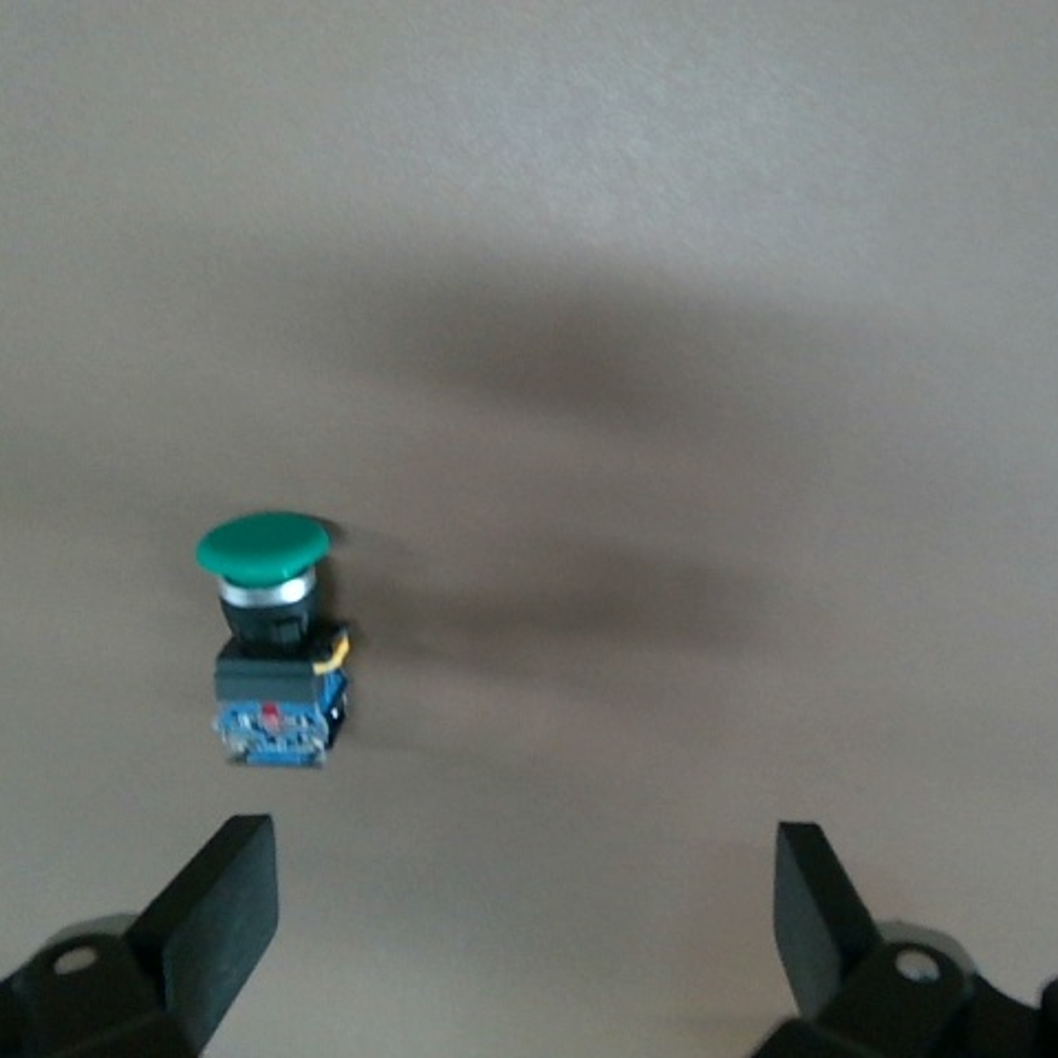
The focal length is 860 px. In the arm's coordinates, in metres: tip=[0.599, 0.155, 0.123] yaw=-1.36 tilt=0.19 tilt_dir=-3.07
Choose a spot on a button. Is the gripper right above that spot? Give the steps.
Button: pixel (274, 642)
Going straight down, the gripper lands at: (563, 596)
Offset right in the picture ~ -0.088 m
Offset up in the picture ~ -0.004 m
Picture right, in the arm's axes = (cos(yaw), sin(yaw)) = (cos(-1.36), sin(-1.36)) = (0.209, -0.978)
Picture up, in the arm's axes = (-sin(yaw), cos(yaw)) = (0.978, 0.209)
Move = offset right * picture right + offset up * picture up = -0.088 * (0.209, -0.978) + (-0.004) * (0.978, 0.209) = (-0.022, 0.085) m
Goal = tip + move = (0.599, 0.155) + (-0.022, 0.085) = (0.577, 0.240) m
Length of the move = sqrt((-0.022)**2 + 0.085**2) = 0.088 m
Lined up (within 0.02 m)? 0.088 >= 0.02, so no
